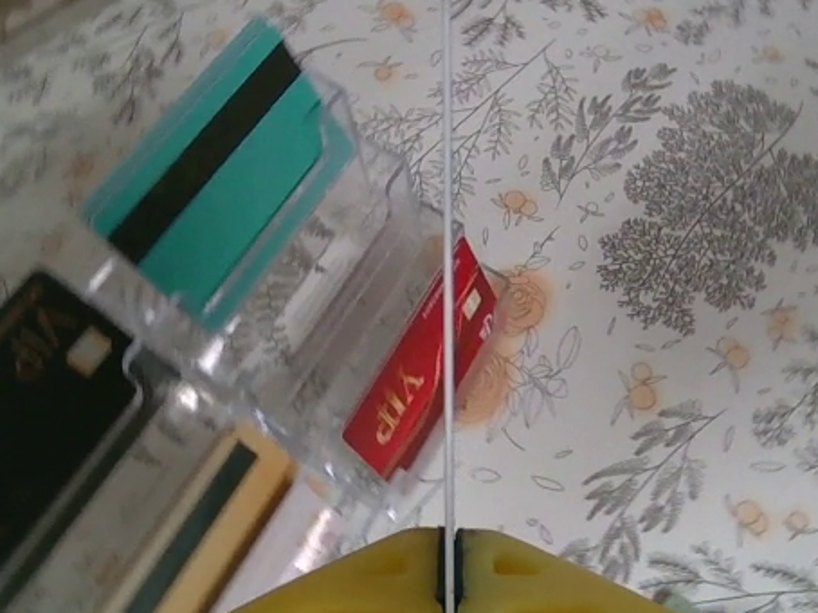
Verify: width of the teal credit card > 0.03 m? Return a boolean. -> true
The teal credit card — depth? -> 0.214 m
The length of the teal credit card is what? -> 0.081 m
